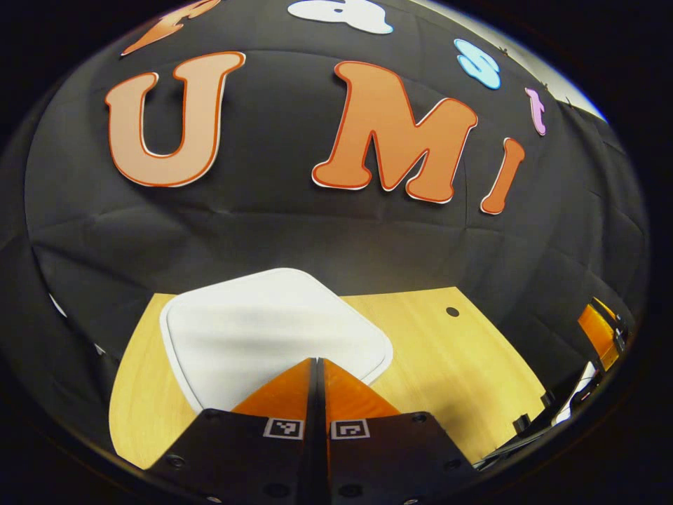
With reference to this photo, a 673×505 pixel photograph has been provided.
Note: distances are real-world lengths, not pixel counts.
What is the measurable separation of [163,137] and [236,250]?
1.081 feet

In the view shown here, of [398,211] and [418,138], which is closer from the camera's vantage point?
[418,138]

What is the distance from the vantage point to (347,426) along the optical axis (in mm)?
61

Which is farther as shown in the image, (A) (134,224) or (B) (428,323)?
(B) (428,323)

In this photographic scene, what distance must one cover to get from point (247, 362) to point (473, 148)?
66.5 centimetres

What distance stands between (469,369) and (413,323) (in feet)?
0.822

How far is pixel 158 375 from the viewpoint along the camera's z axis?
320 millimetres

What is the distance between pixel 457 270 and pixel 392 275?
29.7 cm

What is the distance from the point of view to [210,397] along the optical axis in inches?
5.11

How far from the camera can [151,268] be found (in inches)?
17.76

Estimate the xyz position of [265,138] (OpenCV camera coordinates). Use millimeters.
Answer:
(-118, -229, 334)

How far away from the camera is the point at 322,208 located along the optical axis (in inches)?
18.09

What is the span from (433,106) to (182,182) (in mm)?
542

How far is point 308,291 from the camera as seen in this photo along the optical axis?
30.7 centimetres

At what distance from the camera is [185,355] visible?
162mm

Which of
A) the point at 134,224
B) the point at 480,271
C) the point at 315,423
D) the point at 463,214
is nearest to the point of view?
the point at 315,423

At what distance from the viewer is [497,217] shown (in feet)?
2.074

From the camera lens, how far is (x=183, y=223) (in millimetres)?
399

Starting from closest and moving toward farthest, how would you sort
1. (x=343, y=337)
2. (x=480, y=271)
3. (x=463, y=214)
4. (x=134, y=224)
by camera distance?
(x=343, y=337) < (x=134, y=224) < (x=463, y=214) < (x=480, y=271)

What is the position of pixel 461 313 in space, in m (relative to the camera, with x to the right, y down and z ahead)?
(0.468, 0.245, 0.711)

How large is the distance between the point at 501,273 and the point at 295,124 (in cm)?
100.8

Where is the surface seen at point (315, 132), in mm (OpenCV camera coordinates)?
(-31, -244, 351)

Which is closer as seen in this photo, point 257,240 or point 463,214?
point 257,240
